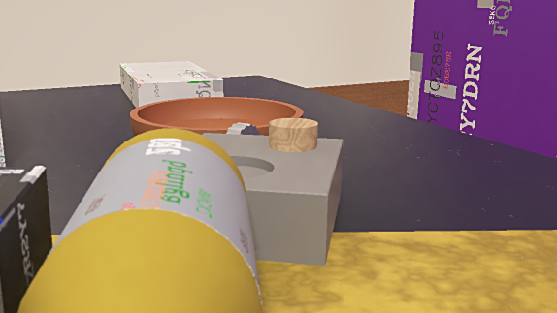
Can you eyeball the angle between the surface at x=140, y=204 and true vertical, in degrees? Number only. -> 89
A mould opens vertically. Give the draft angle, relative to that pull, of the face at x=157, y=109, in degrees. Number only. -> 5
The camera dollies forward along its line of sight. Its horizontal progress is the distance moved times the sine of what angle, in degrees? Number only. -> 75
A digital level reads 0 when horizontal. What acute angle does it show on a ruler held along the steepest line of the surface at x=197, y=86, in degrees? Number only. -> 89
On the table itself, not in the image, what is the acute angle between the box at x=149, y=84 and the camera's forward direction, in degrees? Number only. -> 20
